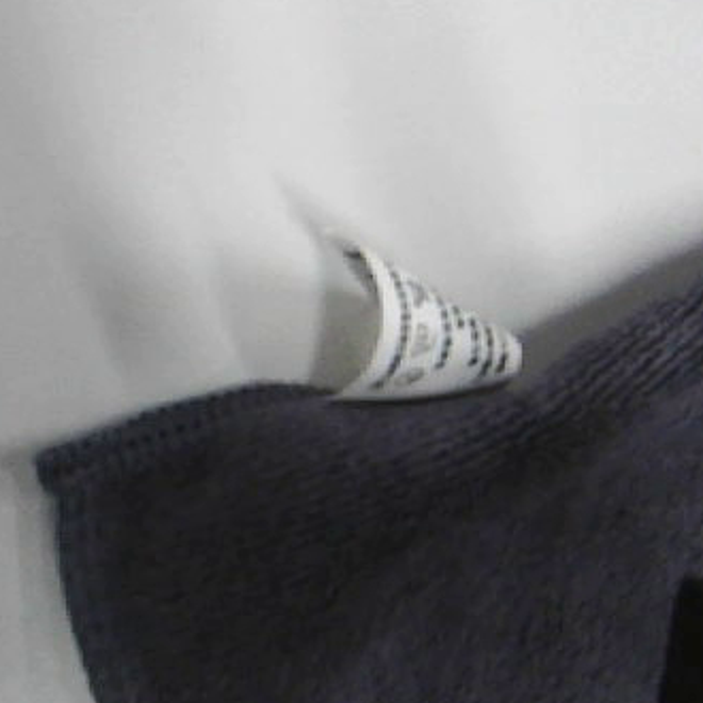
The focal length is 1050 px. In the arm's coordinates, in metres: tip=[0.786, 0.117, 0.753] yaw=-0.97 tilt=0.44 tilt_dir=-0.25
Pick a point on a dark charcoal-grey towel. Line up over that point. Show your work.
Dark charcoal-grey towel: at (369, 629)
Spot straight below the gripper: (238, 612)
Error right in the image ≈ 0.019 m
Error up in the image ≈ -0.004 m
Image right, in the arm's axes = (cos(yaw), sin(yaw)) = (cos(-0.97), sin(-0.97)) = (0.565, -0.825)
Image up, in the arm's axes = (-sin(yaw), cos(yaw)) = (0.825, 0.565)
Move = error right * image right + error up * image up = 0.019 * (0.565, -0.825) + (-0.004) * (0.825, 0.565) = (0.007, -0.018) m
Goal = tip + move = (0.786, 0.117) + (0.007, -0.018) = (0.793, 0.099) m
Distance to move = sqrt(0.007^2 + (-0.018)^2) = 0.019 m
Lined up before moving (within 0.02 m)? 0.019 < 0.02, so yes
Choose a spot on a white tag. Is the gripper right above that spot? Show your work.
White tag: at (435, 348)
Spot straight below the gripper: (238, 612)
Error right in the image ≈ 0.023 m
Error up in the image ≈ 0.035 m
Image right, in the arm's axes = (cos(yaw), sin(yaw)) = (cos(-0.97), sin(-0.97)) = (0.565, -0.825)
Image up, in the arm's axes = (-sin(yaw), cos(yaw)) = (0.825, 0.565)
Move = error right * image right + error up * image up = 0.023 * (0.565, -0.825) + 0.035 * (0.825, 0.565) = (0.042, 0.001) m
Goal = tip + move = (0.786, 0.117) + (0.042, 0.001) = (0.828, 0.118) m
Distance to move = sqrt(0.042^2 + 0.001^2) = 0.042 m
Lined up (within 0.02 m)? 0.042 >= 0.02, so no
